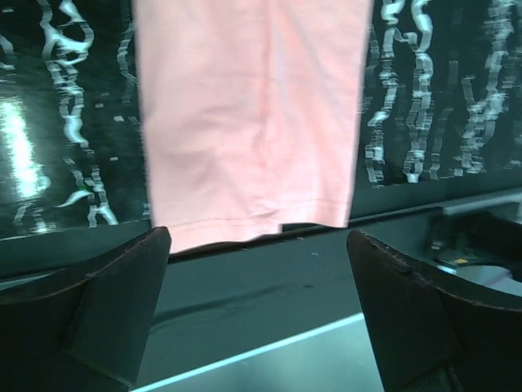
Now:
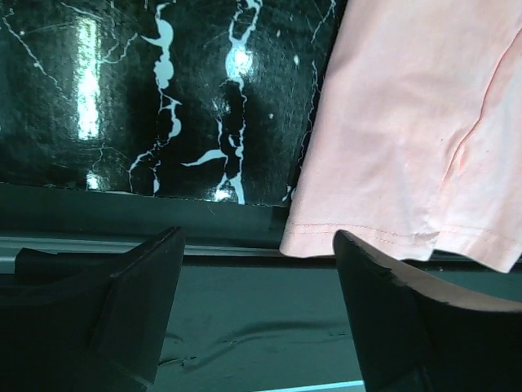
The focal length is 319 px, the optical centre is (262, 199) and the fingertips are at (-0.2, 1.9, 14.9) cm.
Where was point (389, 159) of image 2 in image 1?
[212, 167]
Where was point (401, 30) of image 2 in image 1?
[185, 83]
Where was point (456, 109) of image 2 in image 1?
[245, 123]
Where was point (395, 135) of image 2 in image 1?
[210, 150]
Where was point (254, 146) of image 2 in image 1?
[109, 182]
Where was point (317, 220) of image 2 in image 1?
[175, 222]
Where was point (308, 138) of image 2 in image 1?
[145, 167]
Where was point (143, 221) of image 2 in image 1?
[38, 257]
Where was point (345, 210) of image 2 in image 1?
[194, 210]
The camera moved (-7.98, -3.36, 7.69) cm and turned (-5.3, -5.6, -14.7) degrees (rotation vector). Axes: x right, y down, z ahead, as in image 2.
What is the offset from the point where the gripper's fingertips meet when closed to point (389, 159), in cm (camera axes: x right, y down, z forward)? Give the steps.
In image 1: (212, 167)
Lens distortion: small
Corrected for the turn = (212, 167) rotated by (5.3, 5.6, 14.7) degrees = (256, 130)
Disparity in x = 256 - 389 = -133 px
Pixels from centre = 256 - 262 = -6 px
Depth = (focal length · move right - pixels from centre · move ahead) / disparity = (319 · (-7.98) - (-6) · 7.69) / (-133) = (-2545.62 - (-46.14)) / (-133) = -2499.48 / (-133) = 18.8 cm
Right of the camera = (x - centre x) · depth / focal length = (389 - 262) · 18.8 / 319 = 7.5 cm
Down from the camera = (y - centre y) · depth / focal length = (159 - 199) · 18.8 / 319 = -2.4 cm
From the fingertips = (right, down, depth) - fingertips = (7.5, -2.4, 18.8) - (-0.2, 1.9, 14.9) = (7.7, -4.3, 3.9) cm
Between the fingers? no
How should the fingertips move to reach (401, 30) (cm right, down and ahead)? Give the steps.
In image 1: (185, 83)
Lens distortion: small
Corrected for the turn = (185, 83) rotated by (5.3, 5.6, 14.7) degrees = (251, 38)
Disparity in x = 251 - 401 = -150 px
Pixels from centre = 251 - 262 = -11 px
Depth = (focal length · move right - pixels from centre · move ahead) / disparity = (319 · (-7.98) - (-11) · 7.69) / (-150) = (-2545.62 - (-84.59)) / (-150) = -2461.03 / (-150) = 16.4 cm
Right of the camera = (x - centre x) · depth / focal length = (401 - 262) · 16.4 / 319 = 7.1 cm
Down from the camera = (y - centre y) · depth / focal length = (30 - 199) · 16.4 / 319 = -8.7 cm
From the fingertips = (right, down, depth) - fingertips = (7.1, -8.7, 16.4) - (-0.2, 1.9, 14.9) = (7.3, -10.6, 1.5) cm
Between the fingers? no
